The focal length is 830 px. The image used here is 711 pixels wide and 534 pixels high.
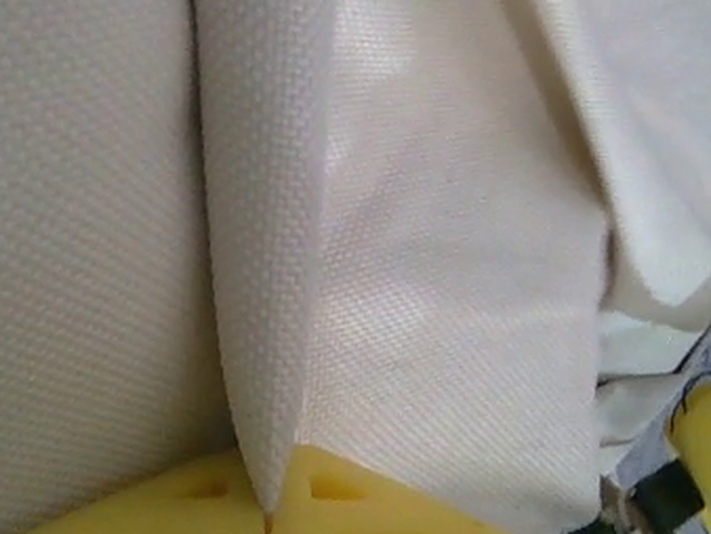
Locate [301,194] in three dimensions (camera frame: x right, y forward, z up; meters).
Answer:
(-0.005, 0.074, 0.006)

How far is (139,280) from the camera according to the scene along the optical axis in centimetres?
7.1

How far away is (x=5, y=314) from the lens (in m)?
0.061

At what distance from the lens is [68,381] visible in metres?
0.068

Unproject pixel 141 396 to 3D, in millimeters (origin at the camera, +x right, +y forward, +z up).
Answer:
(-20, 76, -12)

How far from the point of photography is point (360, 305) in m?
0.097

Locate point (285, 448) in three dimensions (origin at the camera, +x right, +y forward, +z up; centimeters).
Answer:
(-0.7, 7.8, -1.7)

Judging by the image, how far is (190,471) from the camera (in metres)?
0.083

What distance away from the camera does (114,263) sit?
68mm

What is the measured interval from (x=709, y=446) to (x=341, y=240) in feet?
0.380

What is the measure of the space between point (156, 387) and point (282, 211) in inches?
0.81

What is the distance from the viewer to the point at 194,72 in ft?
0.234

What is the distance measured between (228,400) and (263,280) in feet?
0.059

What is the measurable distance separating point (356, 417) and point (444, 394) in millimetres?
14

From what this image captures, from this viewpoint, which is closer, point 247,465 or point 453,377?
point 247,465

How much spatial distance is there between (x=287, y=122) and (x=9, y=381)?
0.102ft

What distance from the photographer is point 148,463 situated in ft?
0.259

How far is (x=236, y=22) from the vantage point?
0.067m

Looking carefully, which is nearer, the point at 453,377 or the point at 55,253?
the point at 55,253

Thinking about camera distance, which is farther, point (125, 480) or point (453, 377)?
point (453, 377)
